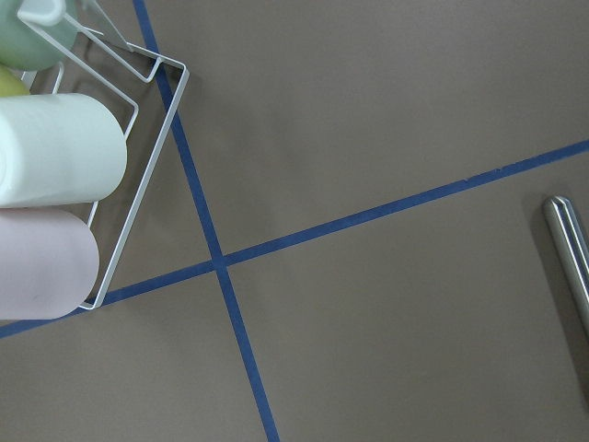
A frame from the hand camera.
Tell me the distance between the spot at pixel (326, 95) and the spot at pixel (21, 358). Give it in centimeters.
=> 35.6 centimetres
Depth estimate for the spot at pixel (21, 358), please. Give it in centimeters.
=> 37.2 centimetres
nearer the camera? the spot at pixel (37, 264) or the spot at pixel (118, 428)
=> the spot at pixel (37, 264)
